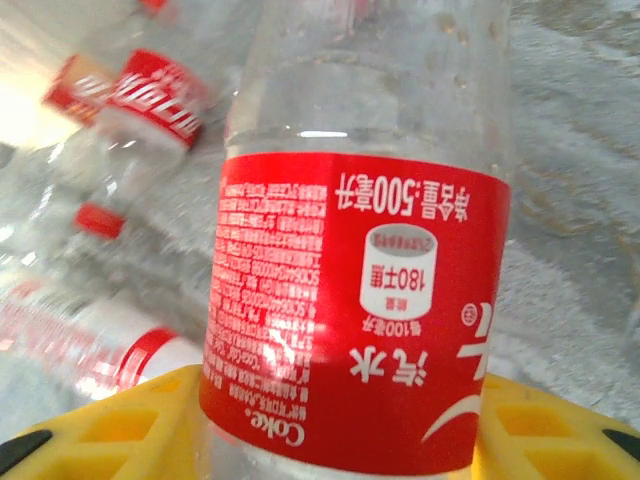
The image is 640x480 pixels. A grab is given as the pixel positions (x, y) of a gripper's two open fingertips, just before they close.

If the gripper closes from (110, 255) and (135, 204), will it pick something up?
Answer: Yes

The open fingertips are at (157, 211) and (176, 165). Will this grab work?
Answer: No

